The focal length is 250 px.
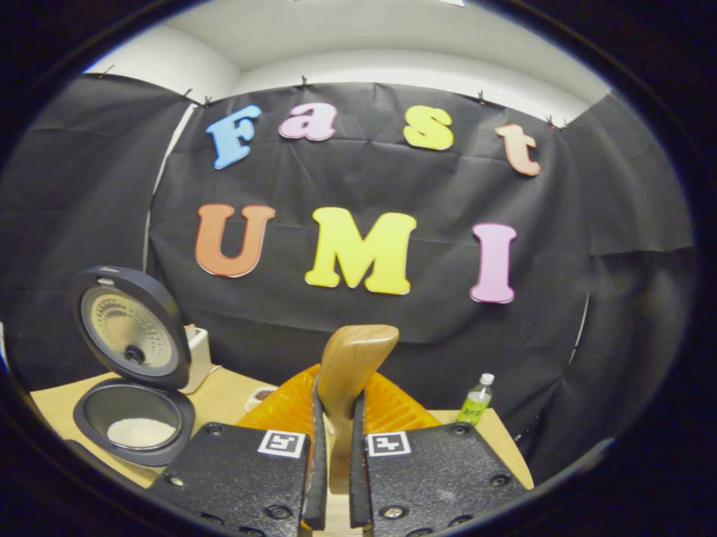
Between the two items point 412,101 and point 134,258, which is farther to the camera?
point 412,101

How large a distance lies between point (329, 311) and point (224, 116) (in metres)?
1.141

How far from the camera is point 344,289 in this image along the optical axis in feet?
2.644

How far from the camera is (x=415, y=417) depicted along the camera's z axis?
3.08 inches

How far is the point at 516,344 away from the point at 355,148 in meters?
1.025

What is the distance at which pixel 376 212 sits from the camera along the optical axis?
817mm

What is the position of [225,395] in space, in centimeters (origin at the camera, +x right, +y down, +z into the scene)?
(-37.8, 42.3, 52.5)

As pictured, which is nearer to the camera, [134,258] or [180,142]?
[134,258]

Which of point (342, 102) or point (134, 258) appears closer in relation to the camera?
point (134, 258)

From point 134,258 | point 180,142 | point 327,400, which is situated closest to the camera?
point 327,400

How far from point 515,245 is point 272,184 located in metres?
0.937

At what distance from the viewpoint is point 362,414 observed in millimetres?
82

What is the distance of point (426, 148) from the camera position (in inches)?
31.54

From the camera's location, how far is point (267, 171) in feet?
2.656

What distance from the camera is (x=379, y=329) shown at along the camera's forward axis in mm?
105

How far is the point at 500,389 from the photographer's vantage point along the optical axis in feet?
2.267

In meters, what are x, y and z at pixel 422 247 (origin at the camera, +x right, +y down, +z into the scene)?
(0.219, -0.083, 0.798)

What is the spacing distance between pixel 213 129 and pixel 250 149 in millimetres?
295

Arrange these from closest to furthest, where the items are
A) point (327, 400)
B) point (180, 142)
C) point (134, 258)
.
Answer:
point (327, 400) < point (134, 258) < point (180, 142)

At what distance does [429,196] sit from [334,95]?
2.246 feet

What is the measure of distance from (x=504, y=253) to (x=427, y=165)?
1.499ft

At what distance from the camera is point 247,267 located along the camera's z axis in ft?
2.566

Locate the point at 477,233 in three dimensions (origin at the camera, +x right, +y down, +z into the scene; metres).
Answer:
(0.424, -0.143, 0.767)
